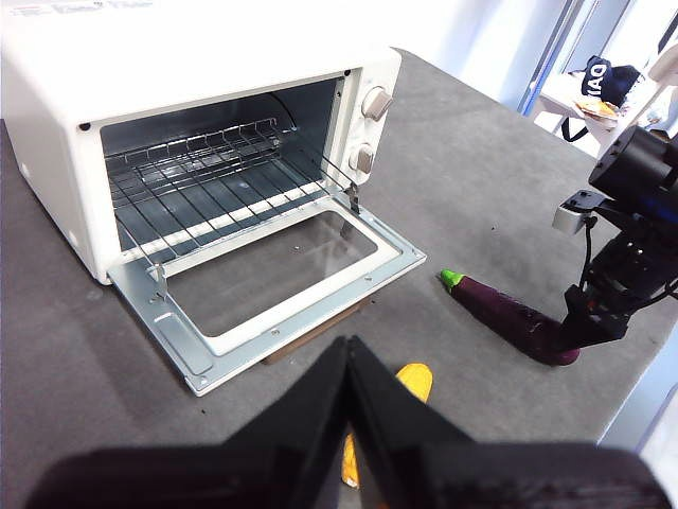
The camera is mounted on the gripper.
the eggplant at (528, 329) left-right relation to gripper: right
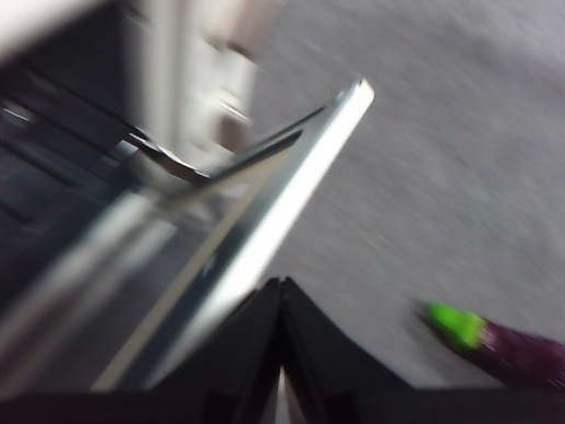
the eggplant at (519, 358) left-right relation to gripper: right
